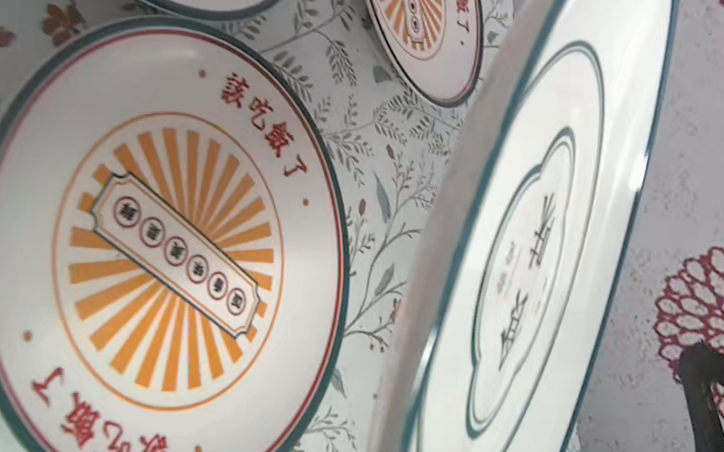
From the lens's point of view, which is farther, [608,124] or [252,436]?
[252,436]

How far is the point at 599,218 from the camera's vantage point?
18.2 centimetres

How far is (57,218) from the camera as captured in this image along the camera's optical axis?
0.207 m

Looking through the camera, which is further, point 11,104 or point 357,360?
point 357,360

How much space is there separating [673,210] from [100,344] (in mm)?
587

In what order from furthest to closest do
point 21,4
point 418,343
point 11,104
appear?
point 21,4 → point 11,104 → point 418,343

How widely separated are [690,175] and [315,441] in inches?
19.36

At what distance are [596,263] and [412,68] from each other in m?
0.249

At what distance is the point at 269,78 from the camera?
0.281 meters

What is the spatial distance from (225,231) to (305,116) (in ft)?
0.229

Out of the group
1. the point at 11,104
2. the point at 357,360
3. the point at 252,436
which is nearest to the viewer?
the point at 11,104

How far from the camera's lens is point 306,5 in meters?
0.333

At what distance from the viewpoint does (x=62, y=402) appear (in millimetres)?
201

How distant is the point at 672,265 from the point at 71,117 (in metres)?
0.608

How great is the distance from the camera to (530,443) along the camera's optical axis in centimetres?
18.4

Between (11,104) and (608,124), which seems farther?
(11,104)

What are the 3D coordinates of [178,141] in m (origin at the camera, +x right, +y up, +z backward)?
(-0.079, 0.034, -0.251)

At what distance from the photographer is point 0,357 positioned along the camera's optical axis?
0.181 metres

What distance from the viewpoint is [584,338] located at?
0.204 m

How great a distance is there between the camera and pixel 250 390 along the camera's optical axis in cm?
27.0

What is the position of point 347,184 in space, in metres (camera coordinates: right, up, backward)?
(-0.010, 0.024, -0.351)

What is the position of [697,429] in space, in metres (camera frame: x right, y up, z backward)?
(0.141, -0.080, -0.256)

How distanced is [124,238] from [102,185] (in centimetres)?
2.0
